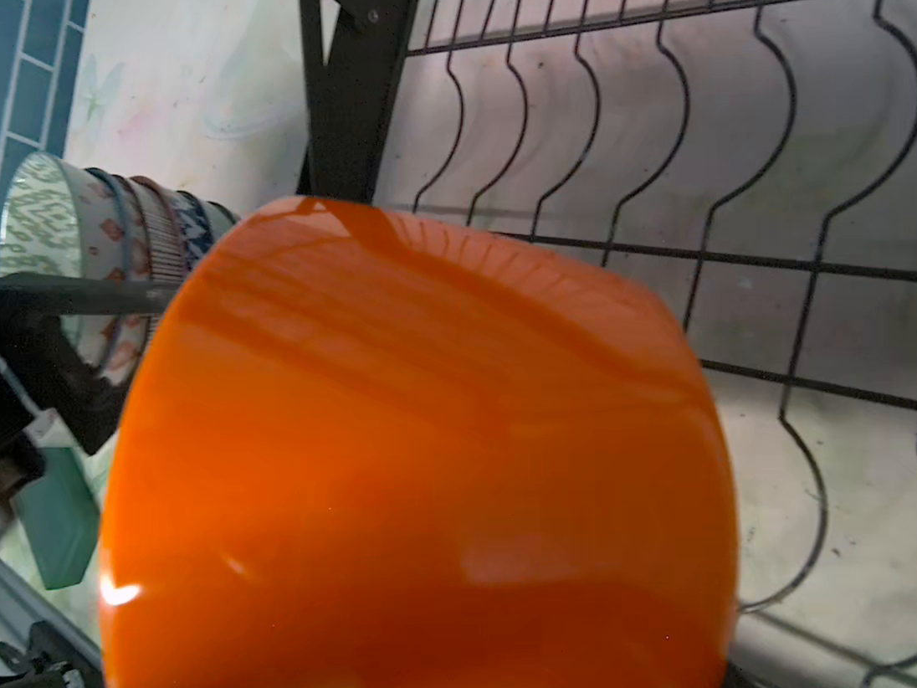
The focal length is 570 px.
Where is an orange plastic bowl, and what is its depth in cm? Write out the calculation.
Position in the image: (421, 520)
Edge pixels: (105, 507), (734, 507)
Size in the image = 734 − 105 = 629 px
True size ≈ 7.6 cm
Depth = focal length × true size / size in the image = 570 × 7.6 / 629 = 6.9 cm
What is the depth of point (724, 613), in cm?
7.2
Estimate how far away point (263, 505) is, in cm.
6.3
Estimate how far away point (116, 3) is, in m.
0.635
